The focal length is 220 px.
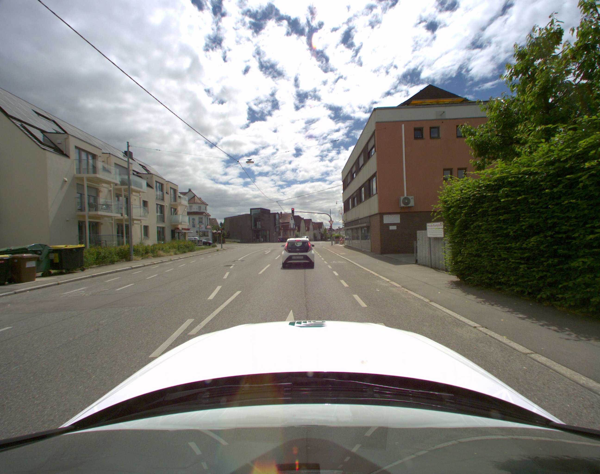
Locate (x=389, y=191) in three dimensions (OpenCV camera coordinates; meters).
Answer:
(6.16, -3.10, 16.14)

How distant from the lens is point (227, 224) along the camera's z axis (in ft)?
247

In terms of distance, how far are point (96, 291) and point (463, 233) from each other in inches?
443

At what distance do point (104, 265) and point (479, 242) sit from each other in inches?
708

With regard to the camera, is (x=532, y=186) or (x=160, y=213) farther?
(x=160, y=213)

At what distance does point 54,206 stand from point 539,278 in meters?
23.8

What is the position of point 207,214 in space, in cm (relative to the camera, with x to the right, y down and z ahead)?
(-2483, -530, 5756)

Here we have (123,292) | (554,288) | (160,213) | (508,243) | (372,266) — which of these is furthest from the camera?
(160,213)

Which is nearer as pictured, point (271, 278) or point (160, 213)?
point (271, 278)

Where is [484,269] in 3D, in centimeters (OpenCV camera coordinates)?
(461, 86, 574)

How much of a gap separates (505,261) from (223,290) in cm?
714

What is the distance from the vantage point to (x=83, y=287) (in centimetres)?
808

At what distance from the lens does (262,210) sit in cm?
6351

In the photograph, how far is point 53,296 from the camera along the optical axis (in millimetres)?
6813

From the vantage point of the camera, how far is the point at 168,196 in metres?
30.3

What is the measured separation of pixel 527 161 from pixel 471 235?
2.12 m

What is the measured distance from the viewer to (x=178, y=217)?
30.6 metres

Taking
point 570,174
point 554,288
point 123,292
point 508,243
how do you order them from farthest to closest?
point 123,292 → point 508,243 → point 554,288 → point 570,174

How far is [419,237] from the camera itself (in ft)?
35.5

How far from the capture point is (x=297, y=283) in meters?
7.39

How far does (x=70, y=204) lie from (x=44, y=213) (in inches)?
68.3

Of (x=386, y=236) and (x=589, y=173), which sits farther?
(x=386, y=236)

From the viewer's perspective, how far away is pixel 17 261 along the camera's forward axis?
8.55 meters
